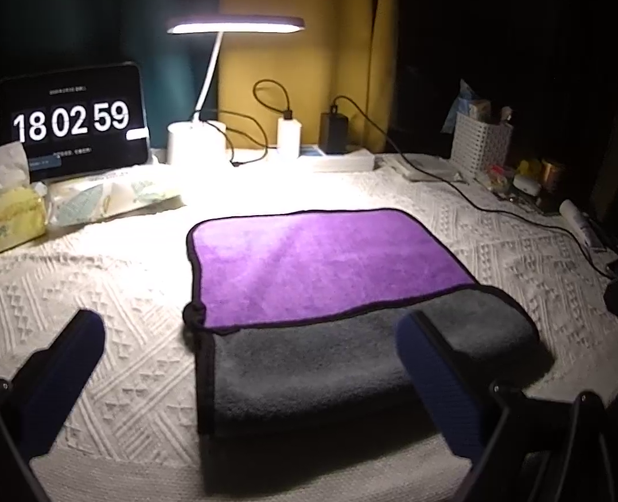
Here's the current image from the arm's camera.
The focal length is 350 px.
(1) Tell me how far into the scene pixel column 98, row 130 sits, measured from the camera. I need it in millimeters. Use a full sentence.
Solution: Looking through the camera, pixel column 98, row 130 is about 443 mm away.
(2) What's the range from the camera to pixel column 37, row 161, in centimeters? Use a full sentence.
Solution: Along the camera's viewing axis, pixel column 37, row 161 is 39.2 cm out.
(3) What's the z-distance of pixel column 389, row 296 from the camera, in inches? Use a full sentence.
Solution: The estimated depth of pixel column 389, row 296 from the camera is 13.2 in.
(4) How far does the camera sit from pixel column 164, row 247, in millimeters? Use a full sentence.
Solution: The depth of pixel column 164, row 247 is 353 mm.
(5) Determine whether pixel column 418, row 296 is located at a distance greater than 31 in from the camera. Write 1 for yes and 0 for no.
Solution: 0
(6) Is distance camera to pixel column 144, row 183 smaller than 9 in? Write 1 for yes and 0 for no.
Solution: 0
